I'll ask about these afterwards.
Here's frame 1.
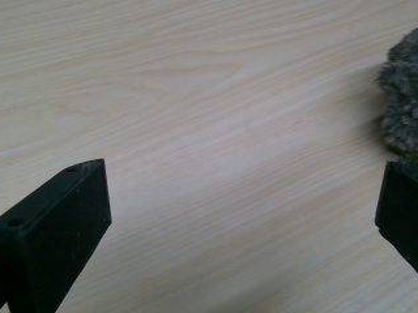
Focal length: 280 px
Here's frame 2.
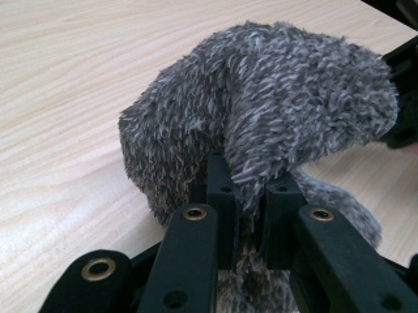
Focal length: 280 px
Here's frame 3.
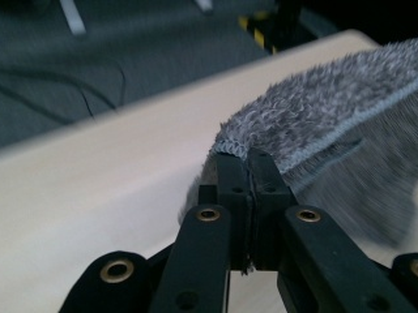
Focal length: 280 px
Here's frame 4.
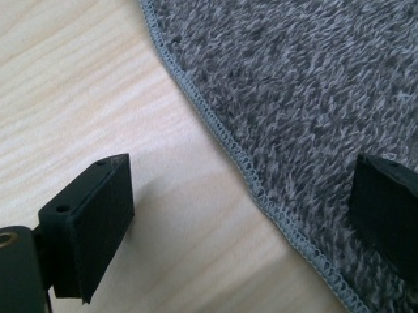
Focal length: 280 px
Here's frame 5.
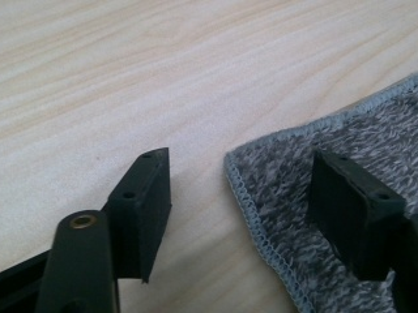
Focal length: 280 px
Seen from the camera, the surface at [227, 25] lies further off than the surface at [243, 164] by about 41 mm.
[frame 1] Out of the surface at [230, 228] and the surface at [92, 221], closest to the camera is the surface at [92, 221].
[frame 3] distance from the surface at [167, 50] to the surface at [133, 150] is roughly 1225 mm
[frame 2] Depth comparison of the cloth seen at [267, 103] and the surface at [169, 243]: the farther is the cloth seen at [267, 103].
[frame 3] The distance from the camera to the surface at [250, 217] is 82 mm.
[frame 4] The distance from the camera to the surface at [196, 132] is 116 mm.
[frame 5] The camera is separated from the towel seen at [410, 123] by 113 mm.
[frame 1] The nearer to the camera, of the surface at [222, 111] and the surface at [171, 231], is the surface at [171, 231].
